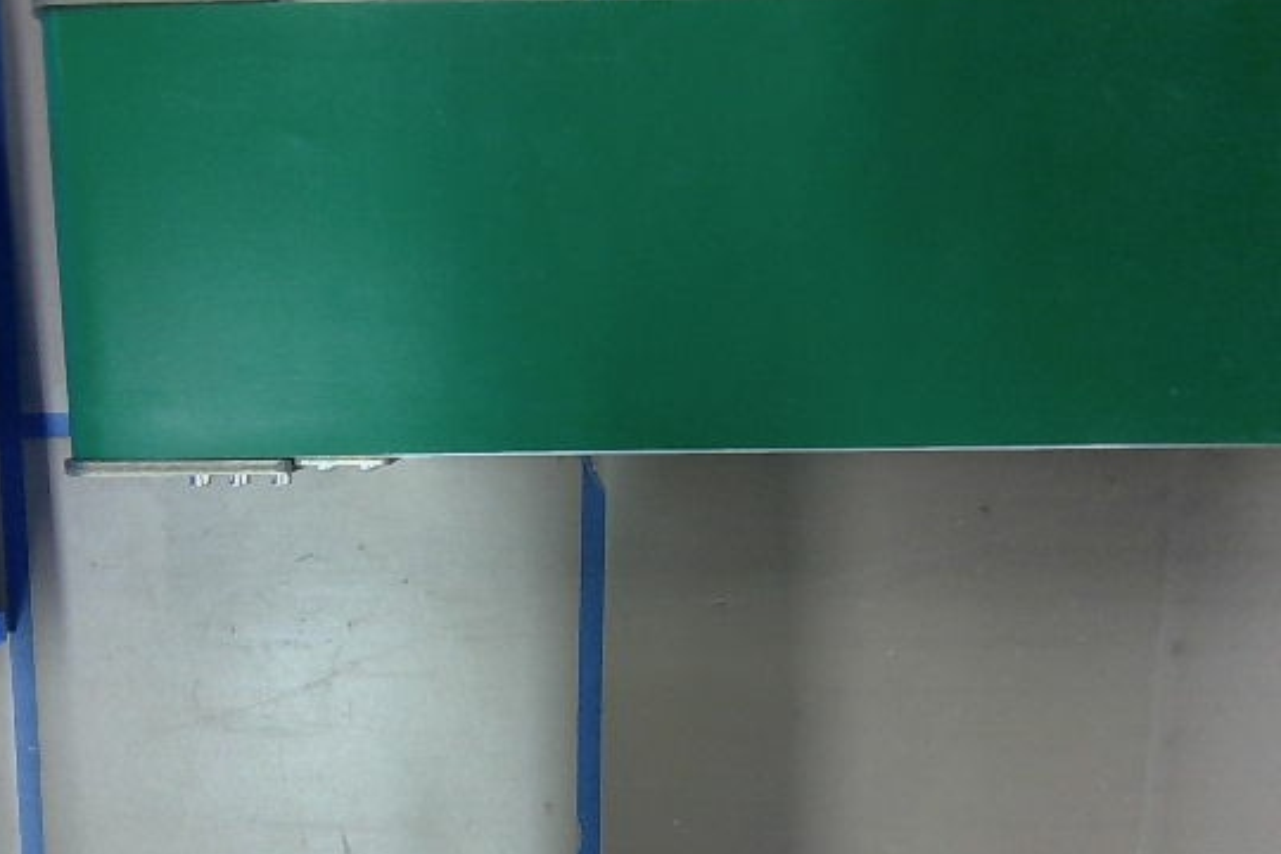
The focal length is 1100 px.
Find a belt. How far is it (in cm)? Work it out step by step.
Position in the image: (665, 207)
Edge pixels: (661, 2), (666, 450)
Apparent size = √((666 - 661)² + (450 - 2)²) = 448 px
Physical size ≈ 14.9 cm
Distance = focal length × physical size / apparent size = 1100 × 14.9 / 448 = 36.6 cm
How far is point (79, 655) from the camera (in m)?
0.466
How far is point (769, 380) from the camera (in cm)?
38.0
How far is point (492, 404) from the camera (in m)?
0.380
